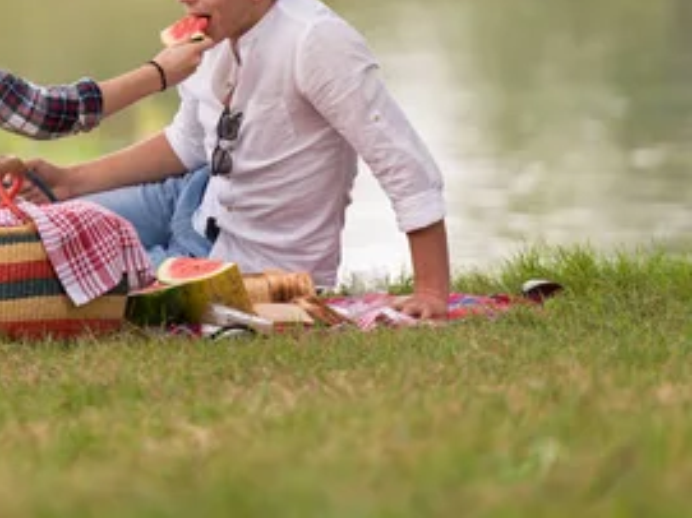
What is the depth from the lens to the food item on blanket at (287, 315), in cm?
1150.9
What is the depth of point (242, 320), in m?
11.30
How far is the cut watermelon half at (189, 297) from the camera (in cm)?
1150.9
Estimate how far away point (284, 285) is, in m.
12.09
